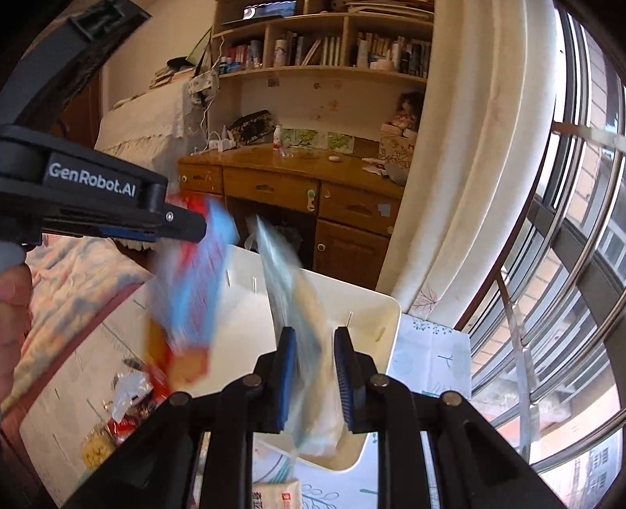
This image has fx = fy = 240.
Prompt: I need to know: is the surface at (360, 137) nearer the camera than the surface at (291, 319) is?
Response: no

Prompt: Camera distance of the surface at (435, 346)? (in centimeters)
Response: about 35.8 cm

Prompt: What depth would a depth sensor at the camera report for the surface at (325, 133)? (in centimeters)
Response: about 125.6 cm

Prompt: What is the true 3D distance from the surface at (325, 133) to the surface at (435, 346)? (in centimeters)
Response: about 124.3 cm

